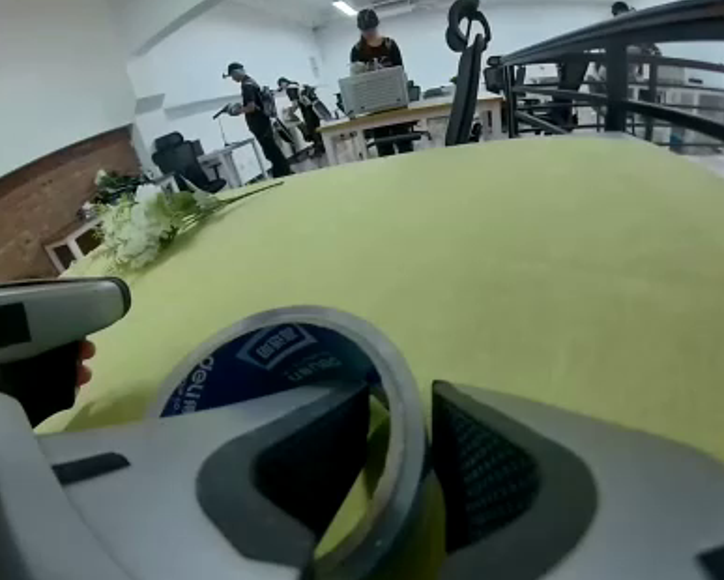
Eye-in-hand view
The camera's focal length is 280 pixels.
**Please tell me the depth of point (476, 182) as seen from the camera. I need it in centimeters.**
28.8 cm

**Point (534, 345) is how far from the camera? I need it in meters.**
0.120 m

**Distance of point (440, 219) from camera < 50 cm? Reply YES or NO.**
YES

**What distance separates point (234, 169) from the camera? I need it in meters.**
3.874 m

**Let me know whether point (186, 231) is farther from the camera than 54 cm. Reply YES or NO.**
NO

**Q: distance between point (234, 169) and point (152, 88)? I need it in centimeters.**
163.7 cm

